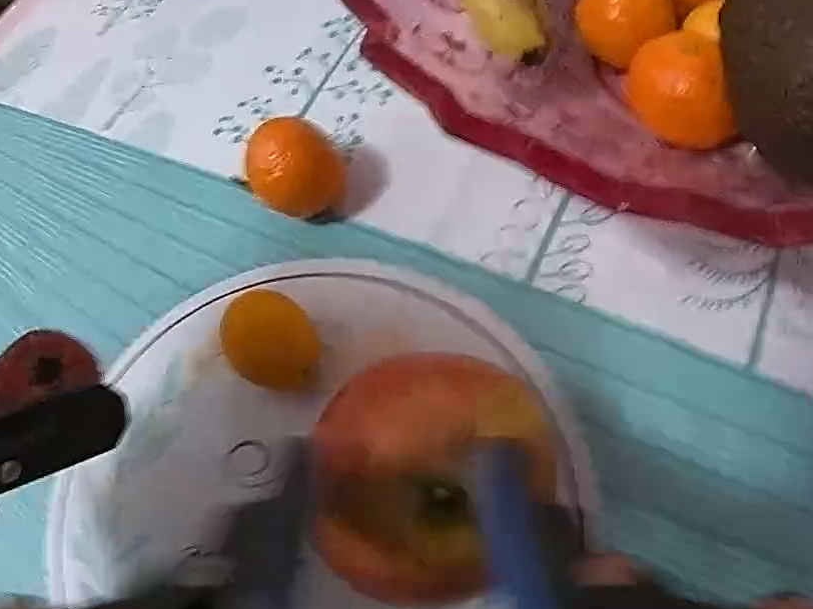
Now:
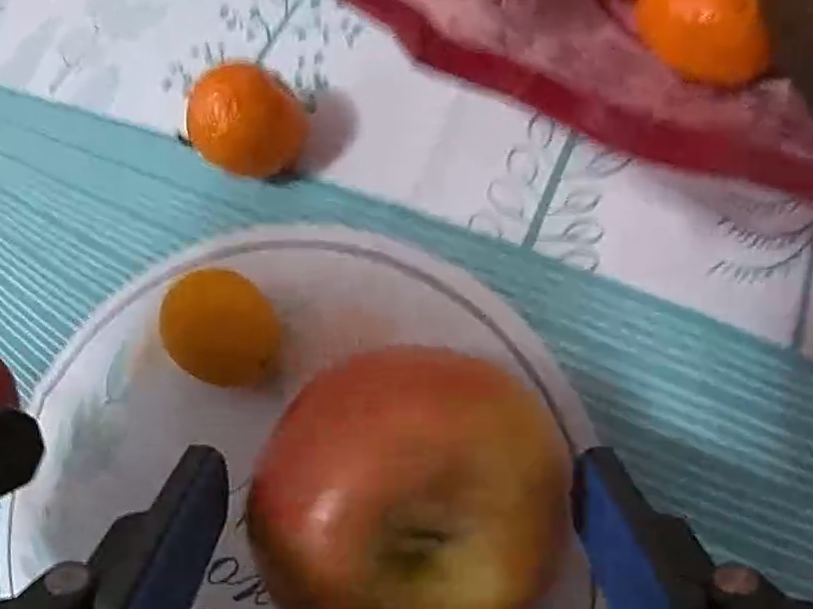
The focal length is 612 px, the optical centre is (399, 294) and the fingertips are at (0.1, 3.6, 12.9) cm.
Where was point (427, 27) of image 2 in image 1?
[451, 101]
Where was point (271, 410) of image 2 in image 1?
[313, 408]
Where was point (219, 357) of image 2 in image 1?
[268, 365]
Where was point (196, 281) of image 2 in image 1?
[250, 299]
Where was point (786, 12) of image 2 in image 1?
[746, 88]
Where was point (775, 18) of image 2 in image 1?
[737, 93]
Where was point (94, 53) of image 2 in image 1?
[146, 96]
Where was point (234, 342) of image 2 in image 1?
[281, 353]
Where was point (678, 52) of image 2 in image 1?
[659, 121]
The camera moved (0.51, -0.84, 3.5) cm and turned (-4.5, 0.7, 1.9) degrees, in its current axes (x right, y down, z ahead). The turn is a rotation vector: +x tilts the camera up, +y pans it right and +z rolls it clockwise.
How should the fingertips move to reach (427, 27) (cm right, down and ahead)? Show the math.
Match in image 1: (451, 101)
Lens distortion: too large to triangulate
Estimated depth ~ 11.7 cm
Right of the camera ~ 0.6 cm
Down from the camera ~ -5.5 cm
From the fingertips = (right, down, depth) - fingertips = (0.6, -5.5, 11.7) - (0.1, 3.6, 12.9) = (0.5, -9.1, -1.2) cm
Is that point where the fingertips would close? no
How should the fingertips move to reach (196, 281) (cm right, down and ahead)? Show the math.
Match in image 1: (250, 299)
Lens distortion: too large to triangulate
Estimated depth ~ 16.2 cm
Right of the camera ~ -5.6 cm
Down from the camera ~ -0.3 cm
From the fingertips = (right, down, depth) - fingertips = (-5.6, -0.3, 16.2) - (0.1, 3.6, 12.9) = (-5.7, -3.9, 3.3) cm
Is that point where the fingertips would close? no
